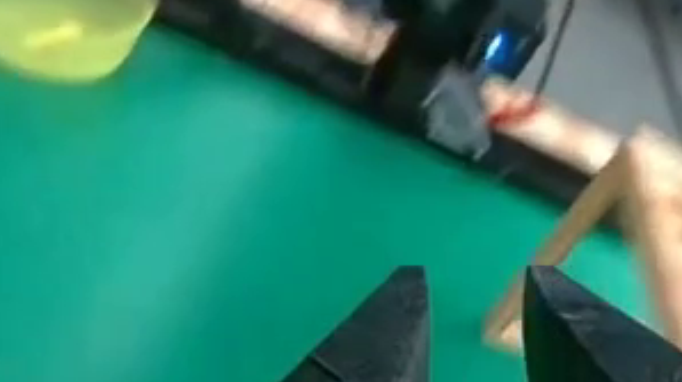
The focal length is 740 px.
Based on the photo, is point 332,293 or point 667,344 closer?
point 667,344

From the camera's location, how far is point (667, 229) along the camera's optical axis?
0.34 metres

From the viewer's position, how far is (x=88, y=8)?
55.1cm

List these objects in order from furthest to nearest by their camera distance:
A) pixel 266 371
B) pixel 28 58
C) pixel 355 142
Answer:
pixel 355 142
pixel 28 58
pixel 266 371

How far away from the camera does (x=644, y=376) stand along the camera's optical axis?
0.07 m

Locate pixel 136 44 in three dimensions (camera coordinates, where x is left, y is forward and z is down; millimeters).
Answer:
(150, 575, -109)

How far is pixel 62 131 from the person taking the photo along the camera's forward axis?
47.9 centimetres

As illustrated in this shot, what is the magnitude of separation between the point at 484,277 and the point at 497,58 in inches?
6.95

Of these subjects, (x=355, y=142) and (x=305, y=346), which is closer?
(x=305, y=346)

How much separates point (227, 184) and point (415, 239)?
13.8 centimetres

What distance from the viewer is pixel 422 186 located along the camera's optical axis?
0.59m

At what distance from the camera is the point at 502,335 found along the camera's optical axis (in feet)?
1.60

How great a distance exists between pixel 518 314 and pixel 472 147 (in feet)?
0.62

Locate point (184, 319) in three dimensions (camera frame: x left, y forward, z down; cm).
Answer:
(8.2, 41.1, 6.8)

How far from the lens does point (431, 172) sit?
607mm

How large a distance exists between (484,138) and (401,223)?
145 mm

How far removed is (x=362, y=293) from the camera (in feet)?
1.56

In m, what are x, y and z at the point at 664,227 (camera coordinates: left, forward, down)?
(-0.155, 0.342, 0.018)

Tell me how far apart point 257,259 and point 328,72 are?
0.720 ft

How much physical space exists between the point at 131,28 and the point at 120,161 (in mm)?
105

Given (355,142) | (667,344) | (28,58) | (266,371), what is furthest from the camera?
(355,142)

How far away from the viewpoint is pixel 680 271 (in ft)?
1.03

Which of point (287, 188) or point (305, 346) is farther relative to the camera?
point (287, 188)
